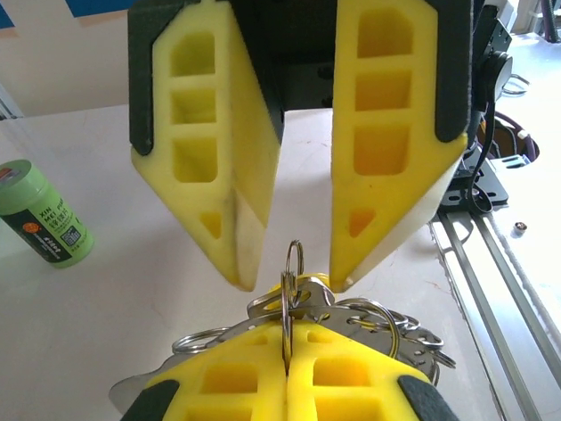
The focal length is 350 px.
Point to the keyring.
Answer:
(292, 256)

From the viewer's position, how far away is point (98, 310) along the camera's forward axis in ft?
1.06

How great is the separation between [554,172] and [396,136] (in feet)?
1.30

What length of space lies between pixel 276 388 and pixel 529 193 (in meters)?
0.38

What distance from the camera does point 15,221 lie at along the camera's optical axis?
31.6 centimetres

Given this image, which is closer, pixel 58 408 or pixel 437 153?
pixel 437 153

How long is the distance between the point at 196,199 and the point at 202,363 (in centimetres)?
3.4

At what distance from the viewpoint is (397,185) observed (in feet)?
0.22

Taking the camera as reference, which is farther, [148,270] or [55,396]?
[148,270]

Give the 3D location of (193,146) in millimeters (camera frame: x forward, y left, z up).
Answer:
(79, 20, 14)

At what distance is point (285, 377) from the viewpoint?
0.07 metres

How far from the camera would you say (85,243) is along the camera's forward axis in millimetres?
372

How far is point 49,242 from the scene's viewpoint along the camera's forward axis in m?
0.34

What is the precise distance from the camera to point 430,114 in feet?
0.22

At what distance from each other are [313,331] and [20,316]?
1.194 feet

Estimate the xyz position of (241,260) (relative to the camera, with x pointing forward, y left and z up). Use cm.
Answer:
(8.0, 0.9, -1.1)

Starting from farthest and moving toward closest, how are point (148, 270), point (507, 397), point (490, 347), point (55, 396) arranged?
point (148, 270) → point (55, 396) → point (490, 347) → point (507, 397)

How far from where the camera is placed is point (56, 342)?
30.8 centimetres
